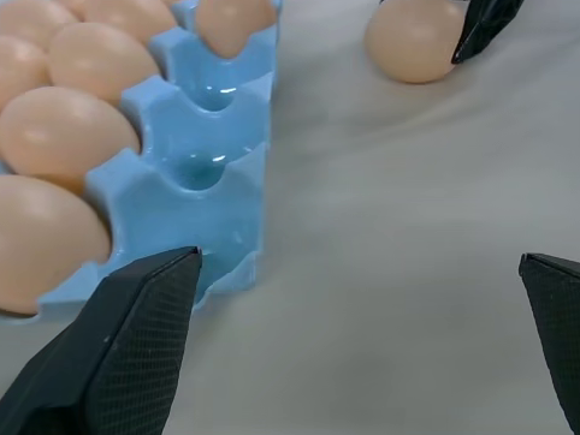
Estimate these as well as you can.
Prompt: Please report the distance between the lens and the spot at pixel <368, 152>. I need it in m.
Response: It's 0.219 m away.

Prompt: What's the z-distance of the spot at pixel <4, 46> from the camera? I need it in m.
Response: The spot at pixel <4, 46> sits about 0.204 m away.

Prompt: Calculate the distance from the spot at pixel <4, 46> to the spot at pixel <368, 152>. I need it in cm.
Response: About 15.9 cm, straight-line.

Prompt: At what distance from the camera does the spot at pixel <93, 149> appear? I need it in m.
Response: 0.165 m.

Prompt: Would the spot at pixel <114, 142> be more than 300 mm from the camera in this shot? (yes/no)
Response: no

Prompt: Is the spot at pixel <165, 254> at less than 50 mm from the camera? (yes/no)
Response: no

